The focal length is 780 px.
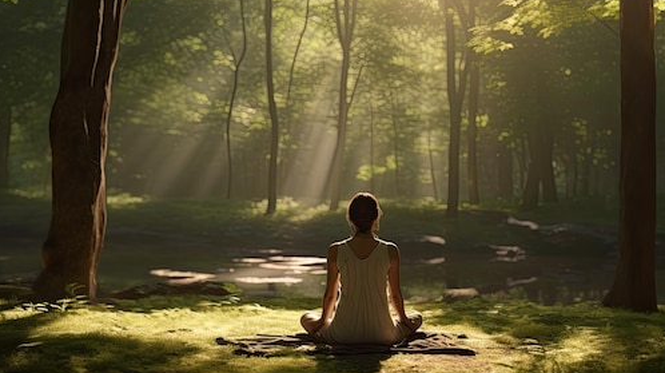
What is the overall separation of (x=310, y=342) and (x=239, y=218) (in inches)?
1111

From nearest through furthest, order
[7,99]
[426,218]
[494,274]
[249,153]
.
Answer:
[494,274] → [426,218] → [7,99] → [249,153]

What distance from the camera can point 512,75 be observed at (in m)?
39.0

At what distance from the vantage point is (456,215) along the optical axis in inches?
1298

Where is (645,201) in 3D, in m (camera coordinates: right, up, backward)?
(4.60, -0.22, -11.37)

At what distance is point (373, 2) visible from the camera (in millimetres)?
44401

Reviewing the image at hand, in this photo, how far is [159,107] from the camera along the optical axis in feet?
193

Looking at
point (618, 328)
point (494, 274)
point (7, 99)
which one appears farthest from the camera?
point (7, 99)

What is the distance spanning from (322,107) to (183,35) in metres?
18.5

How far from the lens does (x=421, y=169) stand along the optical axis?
3123 inches

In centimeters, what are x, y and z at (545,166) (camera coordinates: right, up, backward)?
(1073, 101, -3906)

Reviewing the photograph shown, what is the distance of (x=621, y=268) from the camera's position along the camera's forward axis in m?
11.7

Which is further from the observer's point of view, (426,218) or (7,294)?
(426,218)

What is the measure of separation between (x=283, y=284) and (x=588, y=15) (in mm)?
10112

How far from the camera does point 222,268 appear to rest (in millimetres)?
24389

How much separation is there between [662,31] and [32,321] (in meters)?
35.4

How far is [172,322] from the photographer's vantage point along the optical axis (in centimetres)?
959

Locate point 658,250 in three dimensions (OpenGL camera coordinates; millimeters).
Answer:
(12772, -2508, -30275)

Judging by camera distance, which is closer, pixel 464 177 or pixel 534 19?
pixel 534 19

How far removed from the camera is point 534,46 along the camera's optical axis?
38129 mm

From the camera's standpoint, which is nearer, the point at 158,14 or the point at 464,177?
the point at 158,14

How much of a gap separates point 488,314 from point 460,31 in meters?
36.0

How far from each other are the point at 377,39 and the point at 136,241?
21562 millimetres
